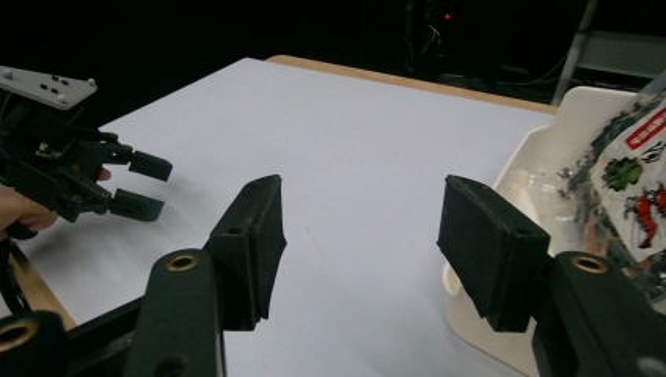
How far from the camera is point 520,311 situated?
0.251ft

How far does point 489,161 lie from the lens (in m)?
0.376

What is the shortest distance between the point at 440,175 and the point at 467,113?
0.136 m

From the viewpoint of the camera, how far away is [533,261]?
72mm

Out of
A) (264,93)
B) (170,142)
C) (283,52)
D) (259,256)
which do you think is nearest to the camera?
(259,256)

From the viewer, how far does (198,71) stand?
1.290m

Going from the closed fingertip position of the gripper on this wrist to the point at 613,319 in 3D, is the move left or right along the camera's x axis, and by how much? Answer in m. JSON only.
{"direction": "right", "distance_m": 0.036}

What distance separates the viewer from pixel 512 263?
7.3 cm

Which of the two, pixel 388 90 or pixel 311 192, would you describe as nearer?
pixel 311 192

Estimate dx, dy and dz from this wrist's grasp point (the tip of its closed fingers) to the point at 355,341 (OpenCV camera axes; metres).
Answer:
(0.008, 0.104, 0.132)

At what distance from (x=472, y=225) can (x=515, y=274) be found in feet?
0.053

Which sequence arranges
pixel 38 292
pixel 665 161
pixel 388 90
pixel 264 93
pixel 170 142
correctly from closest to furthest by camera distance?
pixel 665 161 < pixel 38 292 < pixel 170 142 < pixel 388 90 < pixel 264 93

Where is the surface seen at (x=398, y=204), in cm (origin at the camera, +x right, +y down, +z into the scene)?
(6.6, 1.7, 34.1)

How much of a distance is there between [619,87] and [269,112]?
6.079 feet

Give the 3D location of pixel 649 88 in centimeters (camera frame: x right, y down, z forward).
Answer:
(23.7, -7.4, 25.4)

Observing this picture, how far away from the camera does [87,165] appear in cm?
32.5

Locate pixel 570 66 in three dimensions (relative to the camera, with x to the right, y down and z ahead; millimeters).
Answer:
(961, -489, 1364)

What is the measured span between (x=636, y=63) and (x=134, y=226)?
5.545 feet

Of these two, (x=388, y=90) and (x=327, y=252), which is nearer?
(x=327, y=252)

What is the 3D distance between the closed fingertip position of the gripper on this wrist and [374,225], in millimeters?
216

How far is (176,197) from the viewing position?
39.4cm

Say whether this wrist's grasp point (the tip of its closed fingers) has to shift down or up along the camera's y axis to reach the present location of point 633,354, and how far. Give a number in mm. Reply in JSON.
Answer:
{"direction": "down", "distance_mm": 17}

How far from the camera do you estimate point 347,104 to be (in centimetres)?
51.1

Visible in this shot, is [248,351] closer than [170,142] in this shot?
Yes

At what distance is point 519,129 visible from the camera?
413mm

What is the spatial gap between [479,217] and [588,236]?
22.9cm

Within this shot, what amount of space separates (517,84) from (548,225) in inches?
70.36
